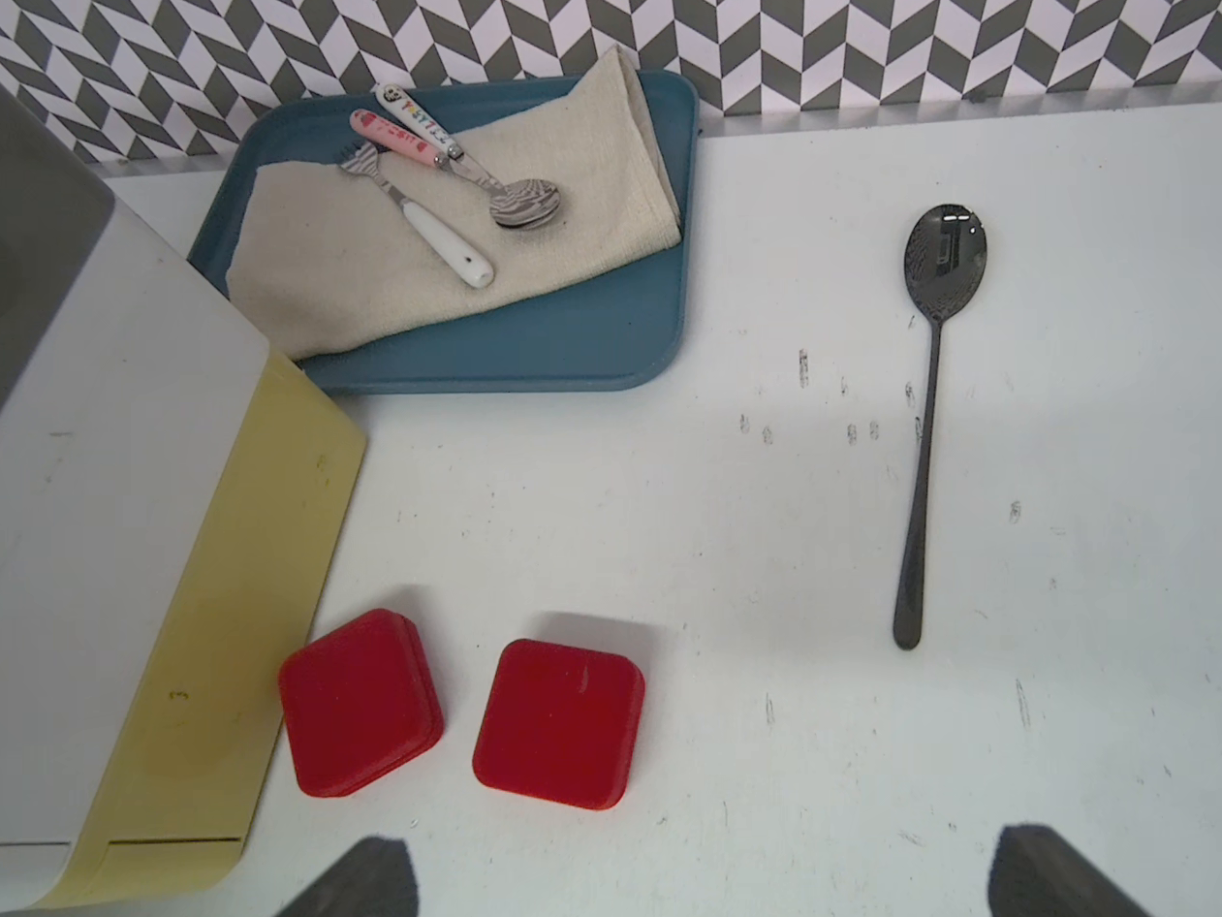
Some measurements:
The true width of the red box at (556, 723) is sixty-three millimetres.
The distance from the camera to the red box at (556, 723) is two hundred sixty-one millimetres.
